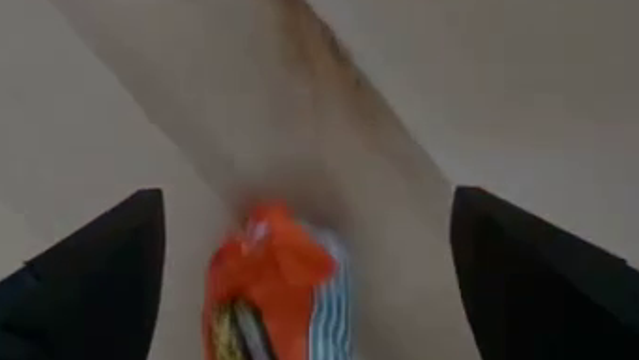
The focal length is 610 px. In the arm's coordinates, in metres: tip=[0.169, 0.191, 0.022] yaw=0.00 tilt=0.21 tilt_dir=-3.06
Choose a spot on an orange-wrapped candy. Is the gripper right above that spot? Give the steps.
Orange-wrapped candy: at (272, 317)
Going straight down, the gripper lands at: (315, 145)
Gap right in the image ≈ -0.005 m
Gap up in the image ≈ -0.028 m
Image right, in the arm's axes = (cos(yaw), sin(yaw)) = (cos(0.00), sin(0.00)) = (1.000, 0.000)
Image up, in the arm's axes = (-sin(yaw), cos(yaw)) = (0.000, 1.000)
Move = gap right × image right + gap up × image up = -0.005 × (1.000, 0.000) + (-0.028) × (0.000, 1.000) = (-0.005, -0.028) m
Goal = tip + move = (0.169, 0.191) + (-0.005, -0.028) = (0.164, 0.163) m
Length of the move = √((-0.005)² + (-0.028)²) = 0.028 m
Lined up (within 0.02 m)? 0.028 ≥ 0.02, so no
